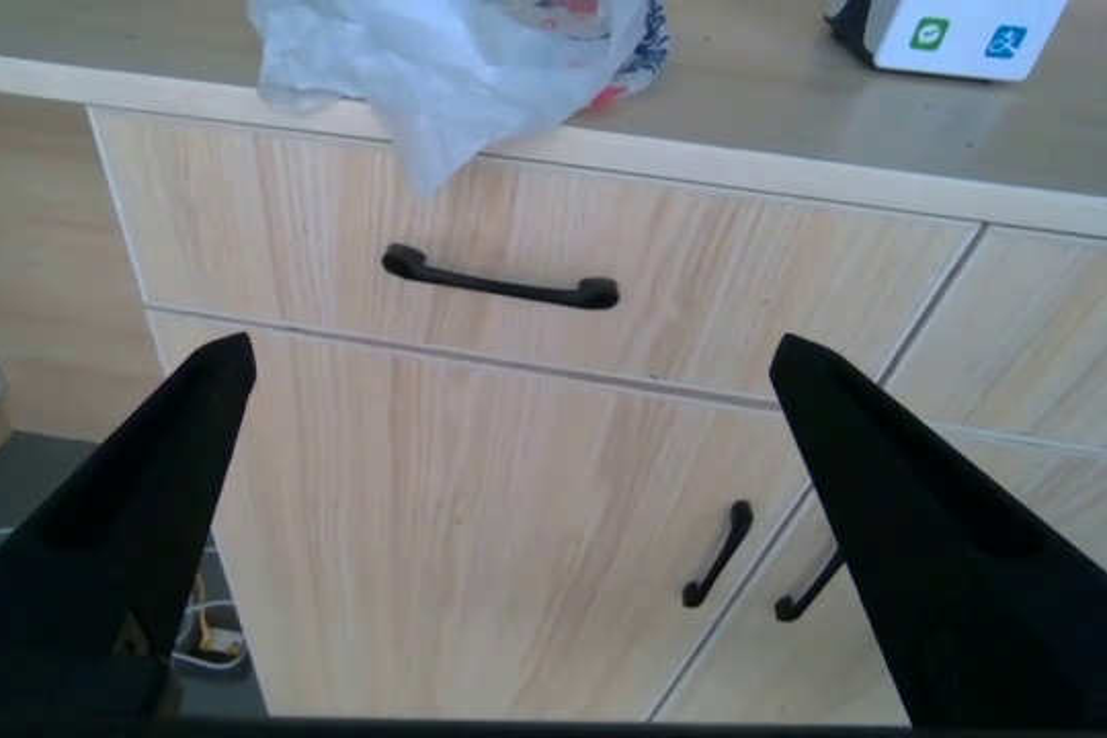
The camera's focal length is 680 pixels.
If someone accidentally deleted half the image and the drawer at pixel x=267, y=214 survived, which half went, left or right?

right

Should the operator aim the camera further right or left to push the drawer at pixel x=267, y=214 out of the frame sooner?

right

